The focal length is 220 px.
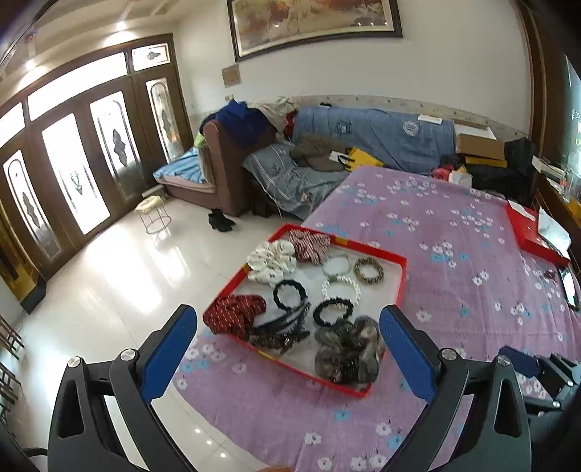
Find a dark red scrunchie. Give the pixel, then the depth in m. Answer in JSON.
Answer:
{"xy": [234, 316], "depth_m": 0.289}

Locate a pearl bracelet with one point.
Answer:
(341, 289)

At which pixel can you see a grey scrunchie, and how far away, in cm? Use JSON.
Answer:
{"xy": [349, 349], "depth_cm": 25.3}

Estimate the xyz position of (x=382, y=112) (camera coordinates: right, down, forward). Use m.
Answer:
(0.771, -1.072, 1.496)

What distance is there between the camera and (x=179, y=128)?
300.1cm

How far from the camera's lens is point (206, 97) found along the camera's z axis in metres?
2.67

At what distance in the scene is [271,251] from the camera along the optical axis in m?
0.40

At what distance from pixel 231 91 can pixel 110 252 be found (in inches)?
98.73

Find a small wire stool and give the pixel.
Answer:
[150,204]

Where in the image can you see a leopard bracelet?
(369,269)

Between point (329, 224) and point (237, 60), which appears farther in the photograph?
point (237, 60)

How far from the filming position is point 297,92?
194.3 cm

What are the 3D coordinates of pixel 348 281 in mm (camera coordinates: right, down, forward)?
(102, 68, 376)

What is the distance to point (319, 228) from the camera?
1.659ft

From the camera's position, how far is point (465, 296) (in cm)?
31.5

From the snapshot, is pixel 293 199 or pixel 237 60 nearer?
pixel 293 199

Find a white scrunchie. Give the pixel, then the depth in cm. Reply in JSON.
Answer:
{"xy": [272, 260], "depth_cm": 39.6}

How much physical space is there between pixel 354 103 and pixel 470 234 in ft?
5.84

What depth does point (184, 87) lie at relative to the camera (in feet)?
8.99

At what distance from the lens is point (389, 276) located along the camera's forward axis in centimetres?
37.7

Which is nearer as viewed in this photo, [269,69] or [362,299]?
[362,299]

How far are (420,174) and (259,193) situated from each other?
134.1cm

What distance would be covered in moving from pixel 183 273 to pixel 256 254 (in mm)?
1454
